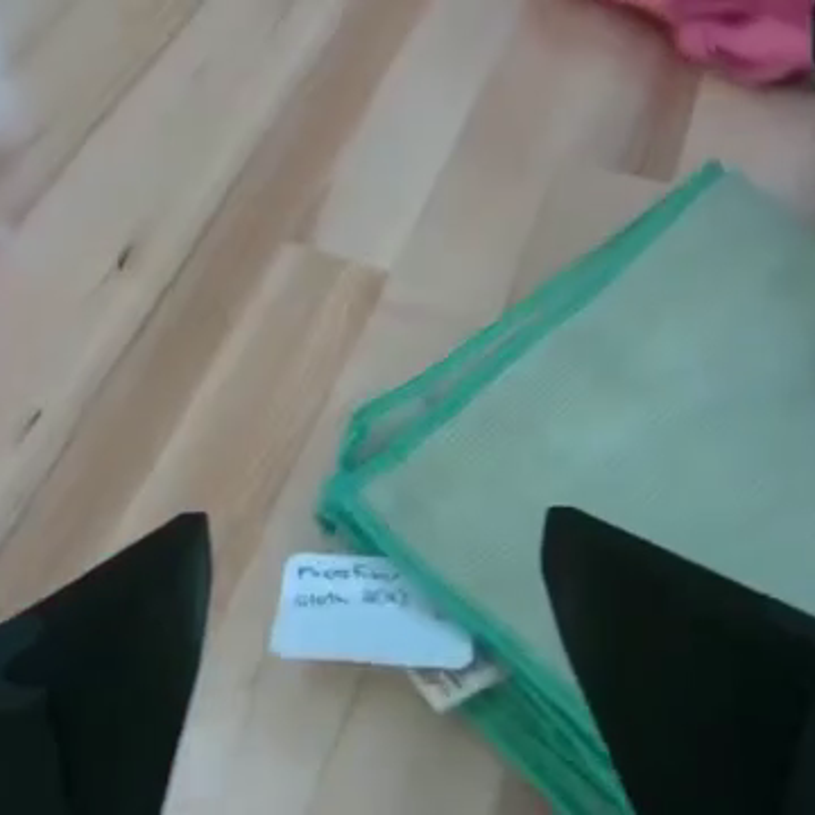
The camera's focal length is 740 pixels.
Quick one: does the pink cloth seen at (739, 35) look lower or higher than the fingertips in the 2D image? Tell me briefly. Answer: The pink cloth seen at (739, 35) is higher in the 2D image.
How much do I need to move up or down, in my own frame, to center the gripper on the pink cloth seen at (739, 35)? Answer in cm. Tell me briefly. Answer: Shift 10.2 cm up to line up.
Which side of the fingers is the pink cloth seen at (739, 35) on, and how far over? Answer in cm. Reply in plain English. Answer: 17.2 cm to the right to line up with the pink cloth seen at (739, 35).
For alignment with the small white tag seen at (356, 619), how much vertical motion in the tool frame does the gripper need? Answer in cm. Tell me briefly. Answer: The small white tag seen at (356, 619) is 6.2 cm down.
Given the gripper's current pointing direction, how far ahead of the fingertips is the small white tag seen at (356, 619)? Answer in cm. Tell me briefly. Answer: 6.8 cm or so.
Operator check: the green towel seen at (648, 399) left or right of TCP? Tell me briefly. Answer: The green towel seen at (648, 399)? right.
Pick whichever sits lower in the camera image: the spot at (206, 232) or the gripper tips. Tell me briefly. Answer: The gripper tips are lower in the camera image.
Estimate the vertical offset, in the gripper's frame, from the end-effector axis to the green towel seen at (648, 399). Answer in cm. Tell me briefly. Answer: Go 2.0 cm down.
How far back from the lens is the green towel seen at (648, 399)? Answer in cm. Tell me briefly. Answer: The depth is 23.6 cm.
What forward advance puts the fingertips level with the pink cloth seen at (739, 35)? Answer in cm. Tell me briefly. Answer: About 24.7 cm, forward only.
